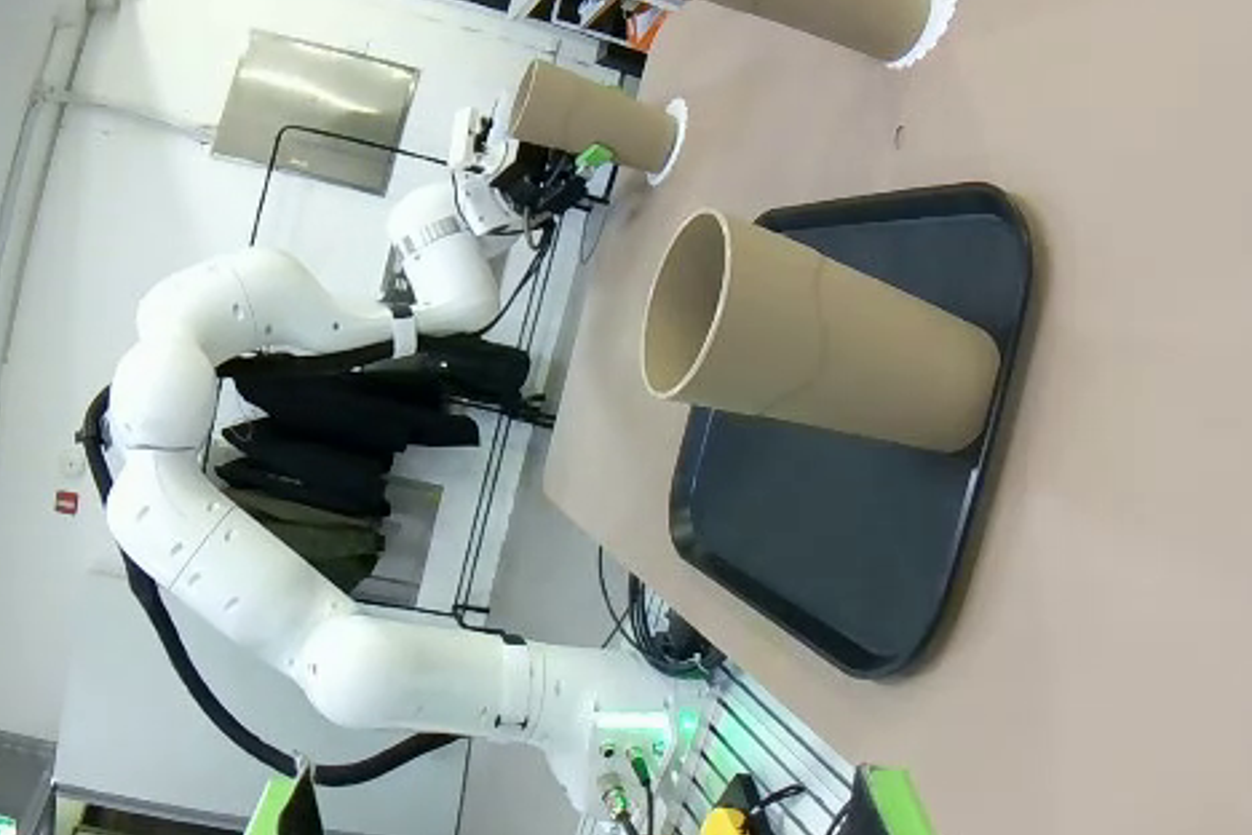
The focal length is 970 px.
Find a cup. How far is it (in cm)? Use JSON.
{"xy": [761, 325], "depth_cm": 38.1}
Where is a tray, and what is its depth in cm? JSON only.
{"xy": [838, 533], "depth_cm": 54.9}
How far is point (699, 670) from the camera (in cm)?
95.9
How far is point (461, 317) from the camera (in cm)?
114.8
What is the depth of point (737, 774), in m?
0.855
